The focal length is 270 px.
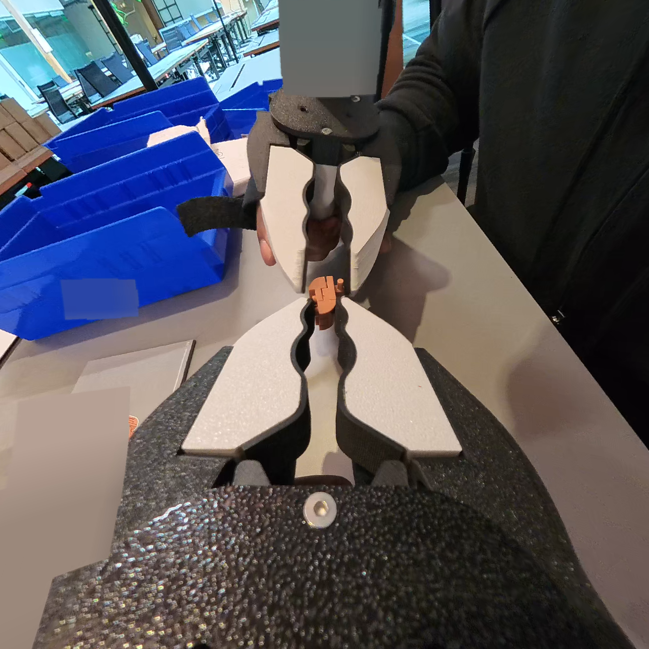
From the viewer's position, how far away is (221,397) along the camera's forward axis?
75 millimetres

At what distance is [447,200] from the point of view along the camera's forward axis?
31.1 cm

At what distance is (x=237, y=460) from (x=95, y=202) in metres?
0.518

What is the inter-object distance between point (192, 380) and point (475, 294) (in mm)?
224

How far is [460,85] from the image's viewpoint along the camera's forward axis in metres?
0.295

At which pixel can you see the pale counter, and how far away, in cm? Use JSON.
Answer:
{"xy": [456, 316], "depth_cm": 21.9}

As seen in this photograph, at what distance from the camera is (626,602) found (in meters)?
0.116

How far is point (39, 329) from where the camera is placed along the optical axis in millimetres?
331

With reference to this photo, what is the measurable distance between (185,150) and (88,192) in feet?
0.523

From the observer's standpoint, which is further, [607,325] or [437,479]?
[607,325]

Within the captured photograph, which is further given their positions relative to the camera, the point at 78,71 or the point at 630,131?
the point at 78,71

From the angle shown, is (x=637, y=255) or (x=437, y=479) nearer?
(x=437, y=479)

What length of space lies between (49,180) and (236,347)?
272.5 centimetres

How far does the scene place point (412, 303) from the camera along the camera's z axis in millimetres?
237

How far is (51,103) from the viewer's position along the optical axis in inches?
159.62

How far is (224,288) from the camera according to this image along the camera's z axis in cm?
31.4

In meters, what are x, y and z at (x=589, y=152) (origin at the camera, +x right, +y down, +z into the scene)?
(0.147, -0.096, 0.151)

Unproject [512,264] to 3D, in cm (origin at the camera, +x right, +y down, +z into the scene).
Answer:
(16.7, -5.3, 24.2)

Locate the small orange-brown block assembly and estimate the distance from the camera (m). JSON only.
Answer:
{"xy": [323, 298], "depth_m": 0.138}
